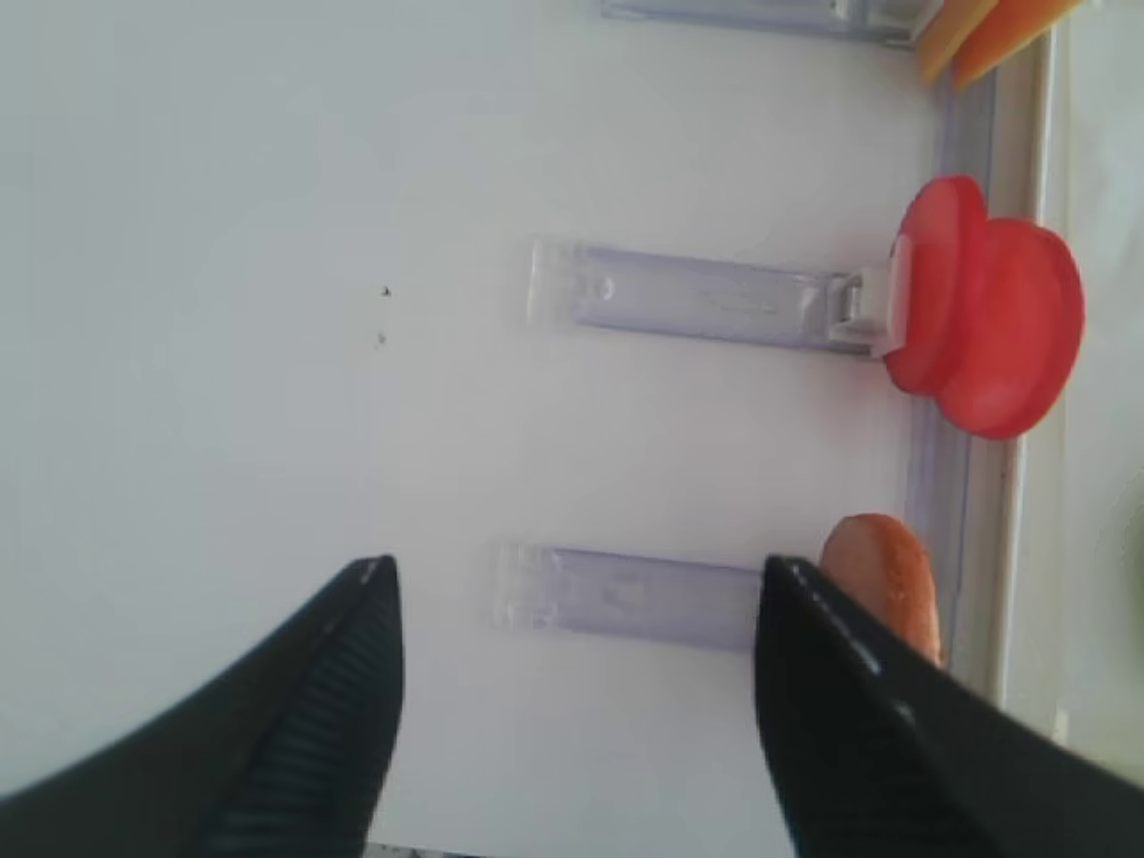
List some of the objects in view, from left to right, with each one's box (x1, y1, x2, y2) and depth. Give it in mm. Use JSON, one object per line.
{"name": "clear plastic rail", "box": [495, 545, 761, 652], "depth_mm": 361}
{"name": "clear plastic rail", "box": [529, 240, 871, 354], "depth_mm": 374}
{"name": "orange-brown oval object", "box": [820, 515, 942, 665], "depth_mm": 288}
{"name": "red plastic object", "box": [885, 175, 987, 397], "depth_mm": 303}
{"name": "red plastic object", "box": [937, 220, 1085, 440], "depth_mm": 299}

